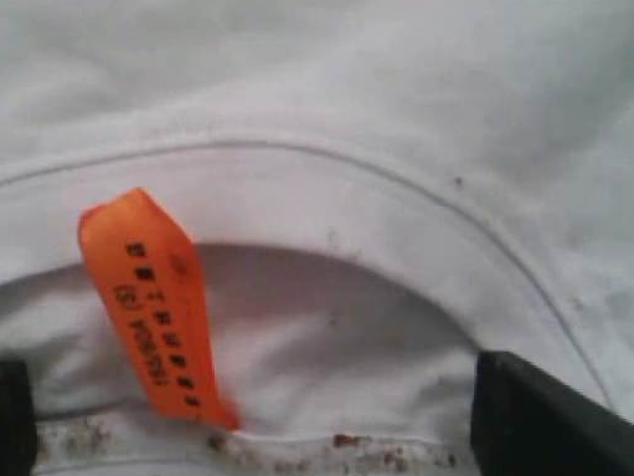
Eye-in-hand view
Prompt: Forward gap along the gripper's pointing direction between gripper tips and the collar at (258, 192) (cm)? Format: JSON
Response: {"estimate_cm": 0.6}

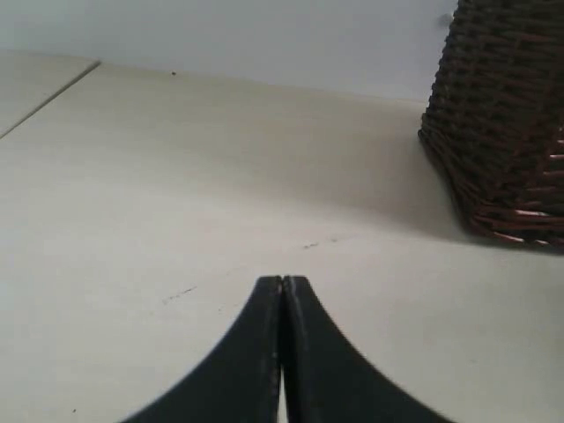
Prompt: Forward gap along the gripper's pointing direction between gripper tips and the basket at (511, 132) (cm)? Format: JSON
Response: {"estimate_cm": 26.3}

